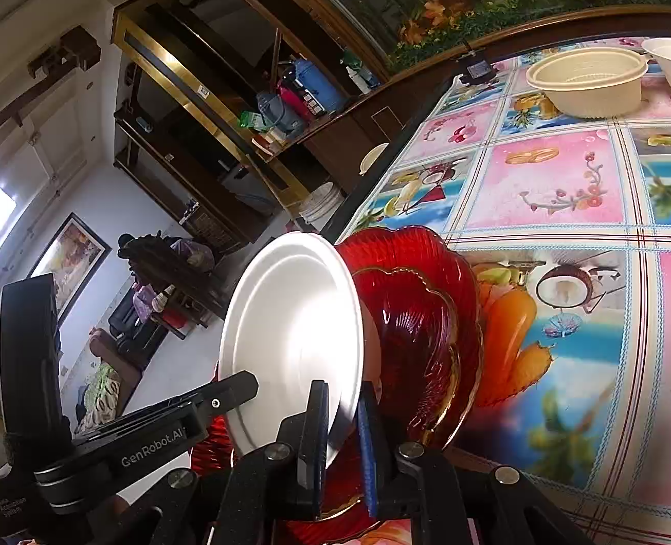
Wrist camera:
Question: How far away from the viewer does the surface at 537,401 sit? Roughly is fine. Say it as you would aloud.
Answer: Eleven centimetres.

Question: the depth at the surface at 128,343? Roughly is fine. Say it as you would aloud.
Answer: Three hundred fifty-eight centimetres.

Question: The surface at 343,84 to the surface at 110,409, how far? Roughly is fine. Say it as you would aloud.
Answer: Four hundred forty-five centimetres.

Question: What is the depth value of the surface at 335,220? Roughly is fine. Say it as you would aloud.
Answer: Forty centimetres.

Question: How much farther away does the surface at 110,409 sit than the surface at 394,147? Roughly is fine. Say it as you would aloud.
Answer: Two hundred sixty-nine centimetres.

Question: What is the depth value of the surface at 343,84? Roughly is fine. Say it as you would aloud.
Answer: One hundred forty-two centimetres.

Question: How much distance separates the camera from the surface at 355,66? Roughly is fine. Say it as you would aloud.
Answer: One hundred thirty centimetres.

